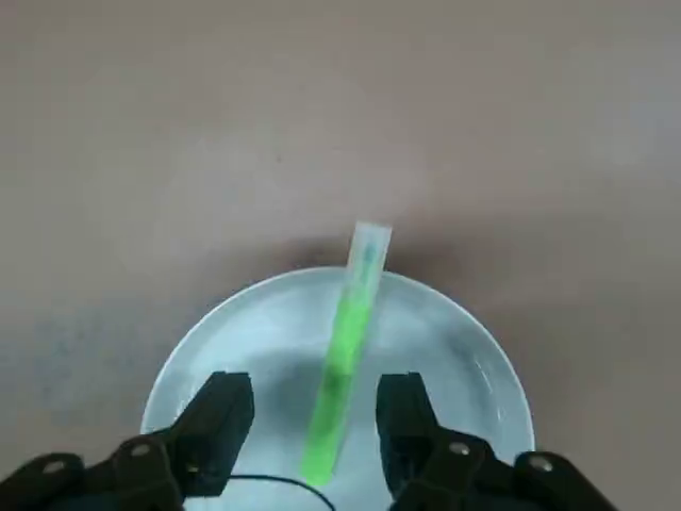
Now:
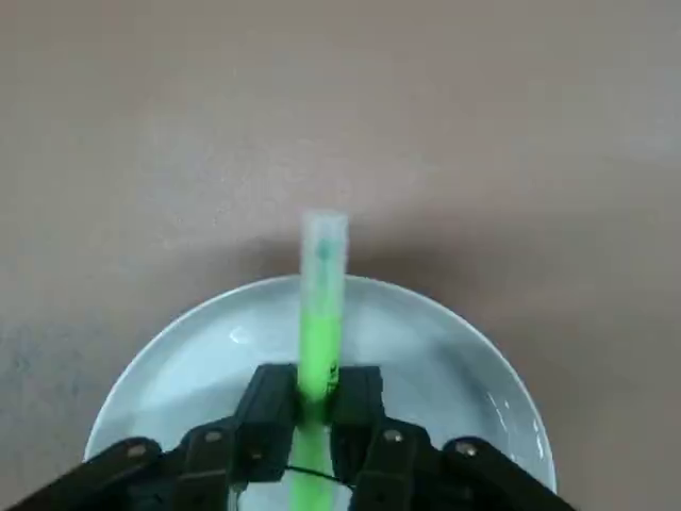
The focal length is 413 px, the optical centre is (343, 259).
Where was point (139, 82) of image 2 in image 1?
[187, 100]
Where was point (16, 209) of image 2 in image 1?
[80, 208]
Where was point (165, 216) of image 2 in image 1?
[208, 217]
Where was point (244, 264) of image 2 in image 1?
[275, 259]
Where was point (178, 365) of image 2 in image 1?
[218, 345]
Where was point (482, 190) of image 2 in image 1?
[483, 198]
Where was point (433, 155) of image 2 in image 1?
[441, 168]
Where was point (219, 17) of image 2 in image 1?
[257, 44]
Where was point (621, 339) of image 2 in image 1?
[602, 330]
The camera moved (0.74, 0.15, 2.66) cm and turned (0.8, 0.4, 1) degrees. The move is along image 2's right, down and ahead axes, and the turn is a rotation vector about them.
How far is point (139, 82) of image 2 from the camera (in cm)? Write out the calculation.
Match in image 1: (187, 100)
Lens distortion: small
Corrected for the turn = (187, 100) rotated by (-0.8, -0.4, -1) degrees = (182, 109)
Shift in x = 182 - 139 = 43 px
Pixels from centre = 182 - 343 = -161 px
Depth = (focal length * move right - pixels from centre * move ahead) / shift = (413 * 0.74 - (-161) * 2.66) / 43 = (305.62 - (-428.26)) / 43 = 733.88 / 43 = 17.1 cm
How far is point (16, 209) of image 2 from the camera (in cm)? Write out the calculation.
Match in image 1: (80, 208)
Lens distortion: small
Corrected for the turn = (80, 208) rotated by (-0.8, -0.4, -1) degrees = (76, 218)
Shift in x = 76 - 16 = 60 px
Pixels from centre = 76 - 343 = -267 px
Depth = (focal length * move right - pixels from centre * move ahead) / shift = (413 * 0.74 - (-267) * 2.66) / 60 = (305.62 - (-710.22)) / 60 = 1015.84 / 60 = 16.9 cm
